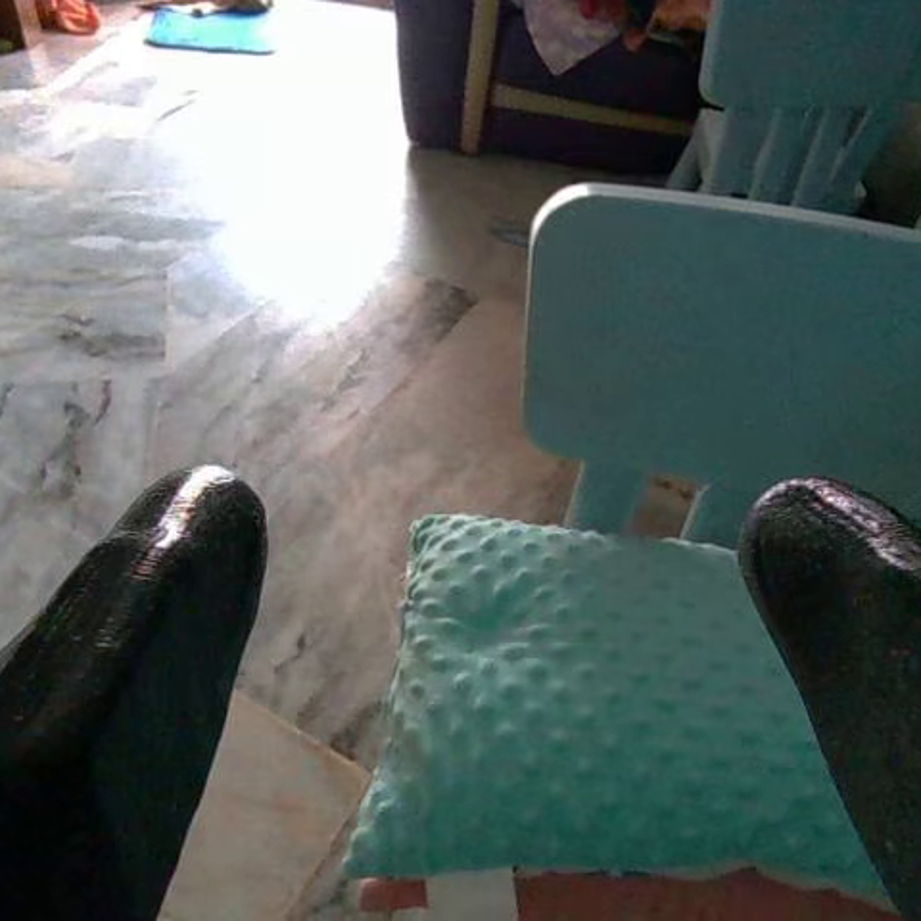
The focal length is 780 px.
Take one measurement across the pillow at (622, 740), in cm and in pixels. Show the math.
Actual size ≈ 21.9 cm
Opposite edges: (616, 870), (632, 537)
Size in the image = √((632 − 616)² + (870 − 537)²) = 333 px
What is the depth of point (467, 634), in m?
0.49
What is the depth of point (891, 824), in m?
0.08
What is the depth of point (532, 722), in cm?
44.5
